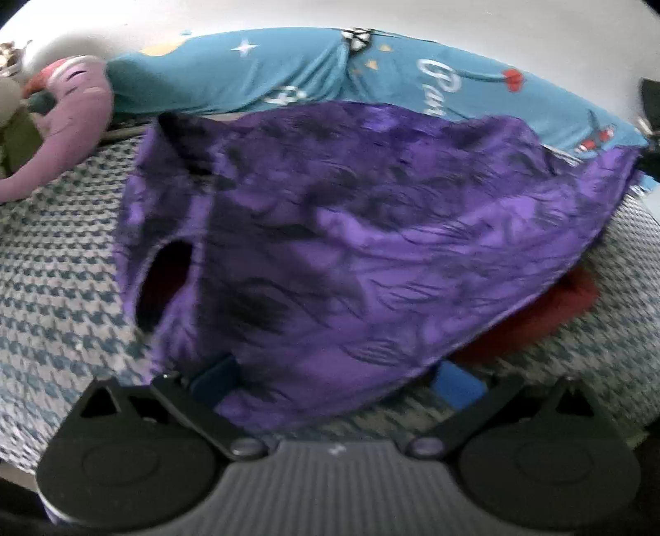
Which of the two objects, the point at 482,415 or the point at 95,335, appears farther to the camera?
the point at 95,335

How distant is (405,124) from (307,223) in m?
0.23

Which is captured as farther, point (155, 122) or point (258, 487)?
point (155, 122)

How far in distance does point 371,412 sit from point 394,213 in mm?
182

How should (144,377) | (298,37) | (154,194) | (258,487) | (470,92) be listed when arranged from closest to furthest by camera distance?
(258,487) → (144,377) → (154,194) → (298,37) → (470,92)

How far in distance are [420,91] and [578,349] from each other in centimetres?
49.6

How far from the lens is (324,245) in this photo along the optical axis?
0.747ft

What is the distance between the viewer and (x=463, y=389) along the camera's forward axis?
10.5 cm

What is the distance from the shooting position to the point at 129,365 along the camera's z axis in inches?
6.36

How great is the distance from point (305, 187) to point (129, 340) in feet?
0.65

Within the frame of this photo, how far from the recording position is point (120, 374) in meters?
0.16

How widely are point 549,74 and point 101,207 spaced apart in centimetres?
94.6

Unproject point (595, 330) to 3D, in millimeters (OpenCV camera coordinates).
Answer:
(233, 42, 202)

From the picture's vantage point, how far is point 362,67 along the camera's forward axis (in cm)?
44.4

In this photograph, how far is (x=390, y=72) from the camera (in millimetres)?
451

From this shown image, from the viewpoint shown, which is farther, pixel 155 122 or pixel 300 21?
pixel 300 21

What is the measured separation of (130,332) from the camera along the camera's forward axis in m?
0.18

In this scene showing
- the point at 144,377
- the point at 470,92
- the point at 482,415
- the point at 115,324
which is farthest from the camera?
the point at 470,92

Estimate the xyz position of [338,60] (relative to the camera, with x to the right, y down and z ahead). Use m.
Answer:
(0.002, -0.391, 0.435)

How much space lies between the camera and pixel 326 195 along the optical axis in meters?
0.28

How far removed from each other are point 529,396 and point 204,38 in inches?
26.29

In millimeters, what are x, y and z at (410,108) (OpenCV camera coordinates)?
(134, -323, 487)

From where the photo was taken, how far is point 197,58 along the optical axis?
1.334 feet
